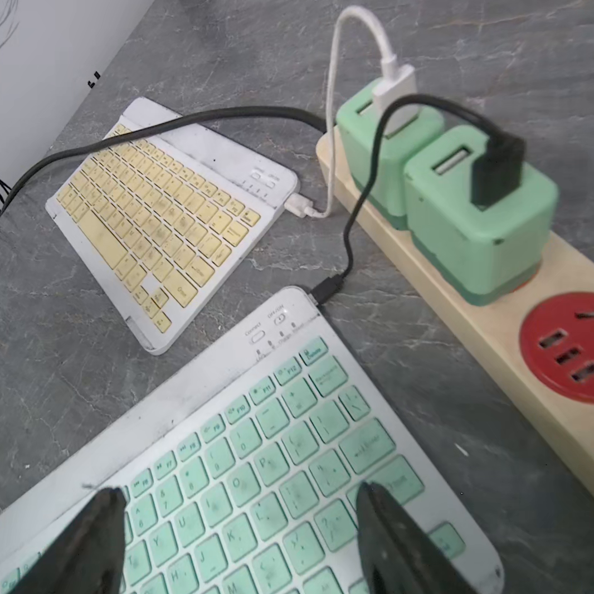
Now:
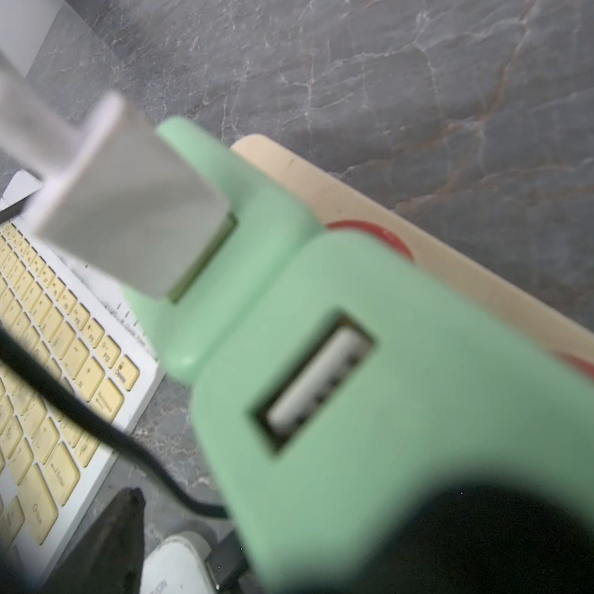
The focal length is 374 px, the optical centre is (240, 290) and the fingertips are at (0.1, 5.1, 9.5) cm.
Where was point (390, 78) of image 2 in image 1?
[437, 72]
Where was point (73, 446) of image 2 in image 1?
[208, 257]
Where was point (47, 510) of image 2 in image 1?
[189, 289]
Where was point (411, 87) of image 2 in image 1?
[449, 78]
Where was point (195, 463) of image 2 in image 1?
[297, 259]
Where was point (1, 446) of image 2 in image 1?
[143, 263]
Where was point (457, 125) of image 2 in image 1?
[471, 100]
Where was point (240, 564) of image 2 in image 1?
[330, 293]
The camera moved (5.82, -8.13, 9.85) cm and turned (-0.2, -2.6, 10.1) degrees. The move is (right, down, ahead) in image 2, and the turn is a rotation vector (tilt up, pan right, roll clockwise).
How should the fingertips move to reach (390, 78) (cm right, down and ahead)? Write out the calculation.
Same point in image 1: (437, 72)
Lens distortion: small, but non-square pixels can throw off triangulation
Depth by eye ≈ 13.7 cm
Right of the camera ≈ 5.5 cm
Down from the camera ≈ -7.3 cm
From the fingertips = (right, down, depth) − fingertips = (5.5, -7.3, 13.7) − (0.1, 5.1, 9.5) = (5.4, -12.4, 4.2) cm
Would the fingertips close on that exact spot? no
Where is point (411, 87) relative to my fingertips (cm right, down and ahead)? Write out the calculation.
Same point in image 1: (449, 78)
Lens distortion: small, but non-square pixels can throw off triangulation
Depth by eye ≈ 13.0 cm
Right of the camera ≈ 6.0 cm
Down from the camera ≈ -6.6 cm
From the fingertips = (right, down, depth) − fingertips = (6.0, -6.6, 13.0) − (0.1, 5.1, 9.5) = (5.9, -11.7, 3.5) cm
Would the fingertips close on that exact spot? no
